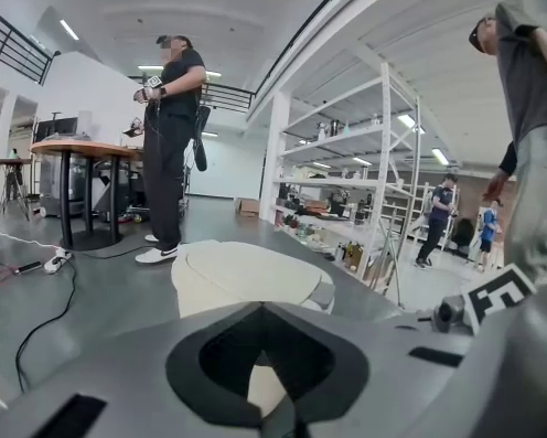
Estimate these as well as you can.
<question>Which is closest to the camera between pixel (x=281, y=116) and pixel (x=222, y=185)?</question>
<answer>Pixel (x=281, y=116) is closer.</answer>
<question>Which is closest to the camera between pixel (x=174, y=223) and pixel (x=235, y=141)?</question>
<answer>Pixel (x=174, y=223) is closer.</answer>
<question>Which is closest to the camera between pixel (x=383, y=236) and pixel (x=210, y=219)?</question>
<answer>Pixel (x=383, y=236) is closer.</answer>
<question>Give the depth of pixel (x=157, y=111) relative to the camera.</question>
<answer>0.80m or so.</answer>
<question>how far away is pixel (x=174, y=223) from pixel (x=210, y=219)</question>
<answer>About 1.46m apart.</answer>
